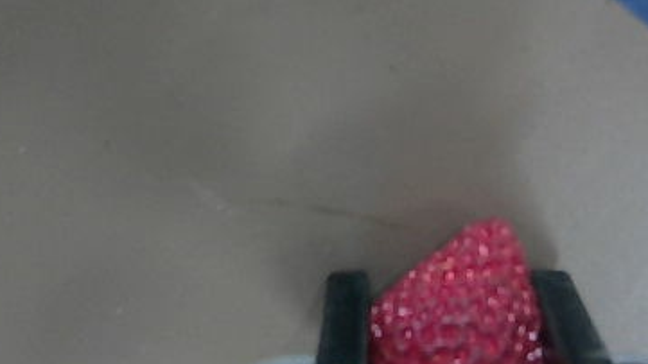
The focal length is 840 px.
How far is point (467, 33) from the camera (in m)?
0.129
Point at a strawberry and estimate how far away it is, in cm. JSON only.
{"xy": [453, 350], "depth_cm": 12.7}
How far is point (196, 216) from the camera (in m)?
0.143
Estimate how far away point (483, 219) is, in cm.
14.4
